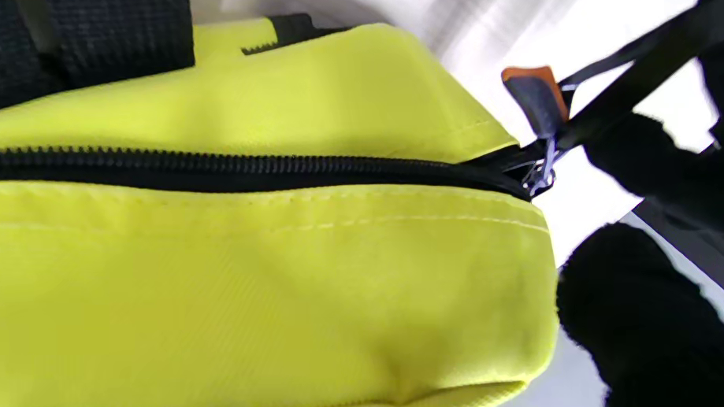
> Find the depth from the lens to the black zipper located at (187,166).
Approximately 6.7 cm.
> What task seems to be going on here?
Opening or closing a zipped bag
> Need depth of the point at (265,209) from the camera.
Its depth is about 7.0 cm.
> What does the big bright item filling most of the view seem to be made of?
Woven fabric
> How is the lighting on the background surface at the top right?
Very bright, washed out
